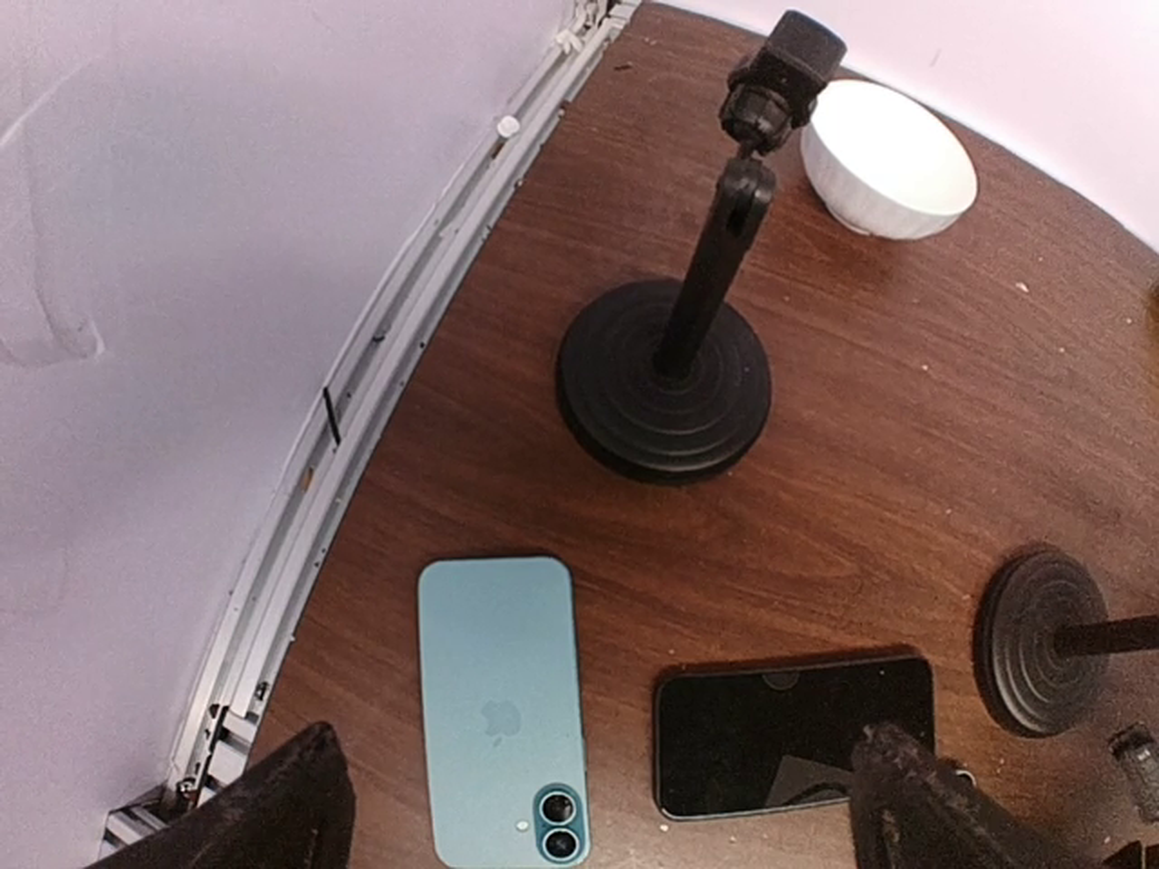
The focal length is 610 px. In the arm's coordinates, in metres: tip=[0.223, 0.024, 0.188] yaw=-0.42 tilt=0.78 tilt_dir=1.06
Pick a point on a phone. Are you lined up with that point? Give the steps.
Phone: at (497, 620)
Where the gripper would land if lowered vertically: (569, 705)
Error right in the picture ≈ -0.032 m
Error up in the picture ≈ 0.038 m
Picture right, in the arm's axes = (cos(yaw), sin(yaw)) = (cos(-0.42), sin(-0.42)) = (0.913, -0.408)
Picture up, in the arm's axes = (-sin(yaw), cos(yaw)) = (0.408, 0.913)
Move = error right * picture right + error up * picture up = -0.032 * (0.913, -0.408) + 0.038 * (0.408, 0.913) = (-0.014, 0.048) m
New position = tip + move = (0.223, 0.024) + (-0.014, 0.048) = (0.209, 0.072) m
Length of the move = sqrt((-0.014)^2 + 0.048^2) = 0.050 m
Lined up (within 0.02 m)? 0.050 >= 0.02, so no
